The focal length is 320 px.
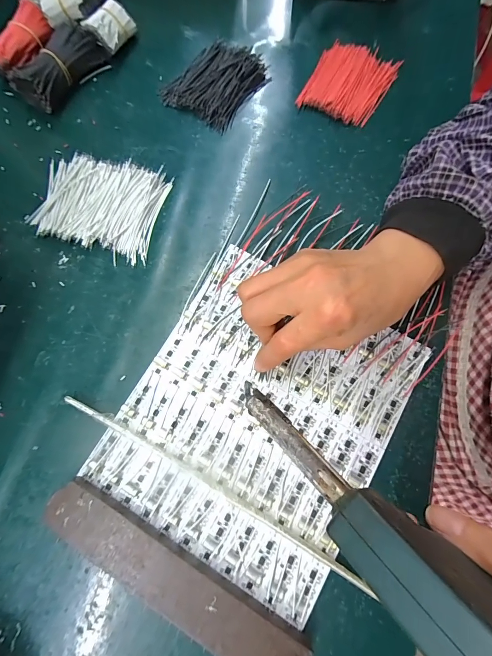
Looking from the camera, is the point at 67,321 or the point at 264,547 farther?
the point at 67,321

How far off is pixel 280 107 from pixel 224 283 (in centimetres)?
21.1

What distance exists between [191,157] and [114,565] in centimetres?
35.6

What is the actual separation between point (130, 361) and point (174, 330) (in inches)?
1.81

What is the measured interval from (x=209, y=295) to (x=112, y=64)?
0.993 feet

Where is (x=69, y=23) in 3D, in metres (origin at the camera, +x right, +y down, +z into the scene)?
(-0.186, -0.321, 0.341)

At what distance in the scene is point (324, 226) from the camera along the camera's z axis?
0.300m

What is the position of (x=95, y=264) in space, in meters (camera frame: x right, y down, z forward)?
(-0.140, -0.059, 0.300)

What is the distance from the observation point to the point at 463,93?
0.339m

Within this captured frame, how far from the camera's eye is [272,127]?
0.338 meters

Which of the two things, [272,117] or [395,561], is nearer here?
[395,561]

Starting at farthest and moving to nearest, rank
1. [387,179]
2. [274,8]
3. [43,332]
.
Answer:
[274,8] → [387,179] → [43,332]

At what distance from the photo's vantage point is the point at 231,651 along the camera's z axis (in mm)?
207

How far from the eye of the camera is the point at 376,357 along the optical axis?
0.269 meters

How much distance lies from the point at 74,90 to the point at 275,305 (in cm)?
35.2

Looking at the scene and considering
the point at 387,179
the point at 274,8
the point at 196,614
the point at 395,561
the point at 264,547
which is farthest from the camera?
the point at 274,8

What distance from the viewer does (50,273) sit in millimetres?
298

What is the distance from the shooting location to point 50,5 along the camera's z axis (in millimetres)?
342

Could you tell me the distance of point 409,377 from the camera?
0.871 feet

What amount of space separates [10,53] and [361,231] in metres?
0.401

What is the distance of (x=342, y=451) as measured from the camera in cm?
25.3

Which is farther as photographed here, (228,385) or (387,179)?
(387,179)

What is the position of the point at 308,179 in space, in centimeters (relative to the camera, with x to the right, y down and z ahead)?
(6.1, -14.6, 31.9)
